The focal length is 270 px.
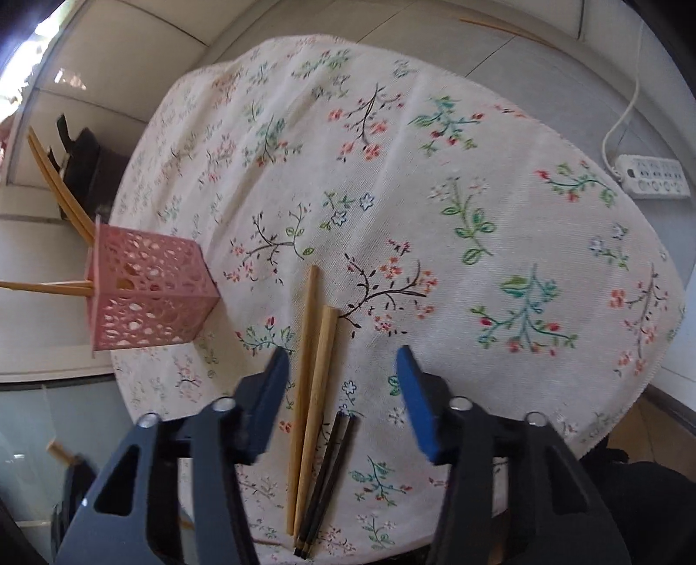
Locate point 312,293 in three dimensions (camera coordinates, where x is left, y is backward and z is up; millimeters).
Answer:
(18, -156, -3)

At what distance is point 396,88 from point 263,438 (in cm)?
19.5

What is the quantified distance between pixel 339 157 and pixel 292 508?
0.261 m

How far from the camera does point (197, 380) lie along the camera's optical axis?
21.4 centimetres

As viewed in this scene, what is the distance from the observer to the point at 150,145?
0.951 feet

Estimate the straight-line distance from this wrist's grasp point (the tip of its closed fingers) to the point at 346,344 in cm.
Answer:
1.9

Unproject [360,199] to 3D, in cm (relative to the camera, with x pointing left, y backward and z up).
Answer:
(-0.9, -14.4, 4.9)

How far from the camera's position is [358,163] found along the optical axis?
0.145m

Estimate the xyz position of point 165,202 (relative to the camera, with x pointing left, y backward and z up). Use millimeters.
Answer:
(205, -248, 98)

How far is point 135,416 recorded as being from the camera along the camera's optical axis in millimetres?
317

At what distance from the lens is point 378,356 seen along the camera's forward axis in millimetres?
139

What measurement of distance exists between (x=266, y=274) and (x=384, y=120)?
0.407 ft

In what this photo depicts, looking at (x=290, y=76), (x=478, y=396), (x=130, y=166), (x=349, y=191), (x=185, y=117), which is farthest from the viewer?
(x=130, y=166)

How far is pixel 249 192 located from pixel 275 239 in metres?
0.048

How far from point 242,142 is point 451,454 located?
243 millimetres

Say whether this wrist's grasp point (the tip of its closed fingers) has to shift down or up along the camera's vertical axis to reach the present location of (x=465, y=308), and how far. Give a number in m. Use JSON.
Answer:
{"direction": "up", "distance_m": 0.027}

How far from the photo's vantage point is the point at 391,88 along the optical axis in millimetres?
134

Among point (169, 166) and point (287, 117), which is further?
point (169, 166)

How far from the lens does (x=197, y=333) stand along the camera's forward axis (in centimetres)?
21.1

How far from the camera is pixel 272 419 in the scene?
0.087m

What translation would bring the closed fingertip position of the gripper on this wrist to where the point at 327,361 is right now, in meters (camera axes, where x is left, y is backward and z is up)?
(0.010, -0.021, -0.006)

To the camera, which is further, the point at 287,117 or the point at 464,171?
the point at 287,117

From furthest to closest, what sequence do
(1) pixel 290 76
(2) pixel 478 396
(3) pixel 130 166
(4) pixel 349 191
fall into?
(3) pixel 130 166 → (1) pixel 290 76 → (4) pixel 349 191 → (2) pixel 478 396

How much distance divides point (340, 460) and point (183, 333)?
0.524 ft

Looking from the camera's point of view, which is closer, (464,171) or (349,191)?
(464,171)

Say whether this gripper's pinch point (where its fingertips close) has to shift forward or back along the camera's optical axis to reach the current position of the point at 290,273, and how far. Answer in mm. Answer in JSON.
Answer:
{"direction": "forward", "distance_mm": 35}

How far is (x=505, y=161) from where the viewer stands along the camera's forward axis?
0.353 feet
